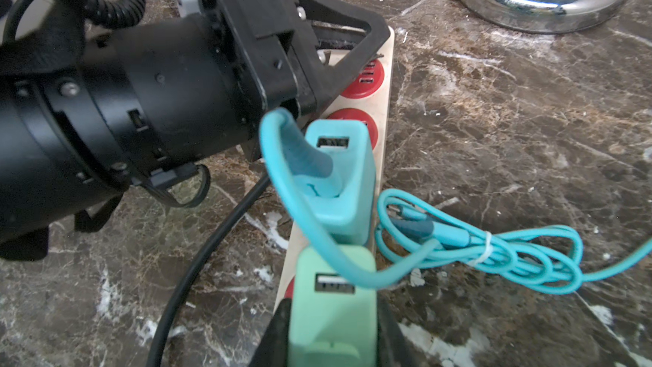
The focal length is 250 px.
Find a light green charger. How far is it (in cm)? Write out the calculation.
Position in the image: (334, 320)
Endpoints: (290, 320), (376, 320)
Size in the image = 376 − 290 = 86 px
True size ≈ 2.5 cm
Depth = focal length × true size / size in the image = 250 × 2.5 / 86 = 7.3 cm
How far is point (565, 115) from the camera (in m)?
0.175
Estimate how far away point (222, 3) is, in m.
0.080
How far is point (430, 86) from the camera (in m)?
0.199
